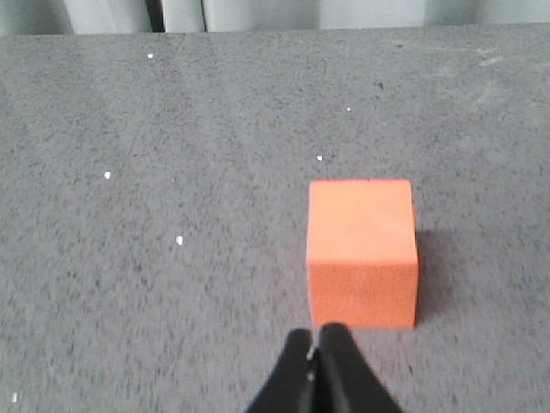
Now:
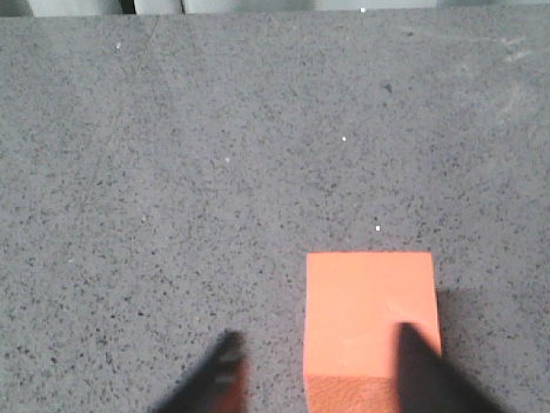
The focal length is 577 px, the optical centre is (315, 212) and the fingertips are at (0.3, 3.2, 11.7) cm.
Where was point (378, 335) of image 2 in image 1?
[367, 236]
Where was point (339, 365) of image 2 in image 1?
[334, 256]
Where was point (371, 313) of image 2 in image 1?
[362, 221]
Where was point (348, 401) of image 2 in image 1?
[342, 293]
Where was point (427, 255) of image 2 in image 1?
[406, 185]
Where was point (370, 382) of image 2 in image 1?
[359, 271]
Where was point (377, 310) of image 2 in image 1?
[367, 218]
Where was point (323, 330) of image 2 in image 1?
[322, 233]
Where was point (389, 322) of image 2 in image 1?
[376, 228]
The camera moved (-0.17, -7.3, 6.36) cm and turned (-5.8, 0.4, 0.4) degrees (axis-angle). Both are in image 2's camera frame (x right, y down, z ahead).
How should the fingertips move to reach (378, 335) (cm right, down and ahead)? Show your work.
Match in image 1: (367, 236)
Lens distortion: small
With the camera's turn undone = (367, 236) rotated by (5.8, -0.4, -0.4) degrees = (363, 177)
Disparity in y = 177 - 335 = -158 px
Pixels from centre = 177 - 212 = -35 px
Depth = (focal length * move down - pixels from centre * move ahead) / disparity = (577 * (-7.3) - (-35) * 6.36) / (-158) = (-4212.1 - (-222.6)) / (-158) = -3989.5 / (-158) = 25.2 cm
Right of the camera = (x - centre x) * depth / focal length = (378 - 315) * 25.2 / 577 = 2.8 cm
Down from the camera = (y - centre y) * depth / focal length = (335 - 212) * 25.2 / 577 = 5.4 cm
From the fingertips = (right, down, depth) - fingertips = (2.8, 5.4, 25.2) - (0.3, 3.2, 11.7) = (2.5, 2.2, 13.5) cm
If I closed now, would that point be between the fingertips? no
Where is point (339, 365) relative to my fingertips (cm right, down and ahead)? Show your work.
Match in image 1: (334, 256)
Lens distortion: small
With the camera's turn undone = (334, 256) rotated by (5.8, -0.4, -0.4) degrees = (330, 197)
Disparity in y = 197 - 365 = -168 px
Pixels from centre = 197 - 212 = -15 px
Depth = (focal length * move down - pixels from centre * move ahead) / disparity = (577 * (-7.3) - (-15) * 6.36) / (-168) = (-4212.1 - (-95.4)) / (-168) = -4116.7 / (-168) = 24.5 cm
Right of the camera = (x - centre x) * depth / focal length = (339 - 315) * 24.5 / 577 = 1.0 cm
Down from the camera = (y - centre y) * depth / focal length = (365 - 212) * 24.5 / 577 = 6.5 cm
From the fingertips = (right, down, depth) - fingertips = (1.0, 6.5, 24.5) - (0.3, 3.2, 11.7) = (0.7, 3.3, 12.8) cm
If I closed now, would that point be between the fingertips? no
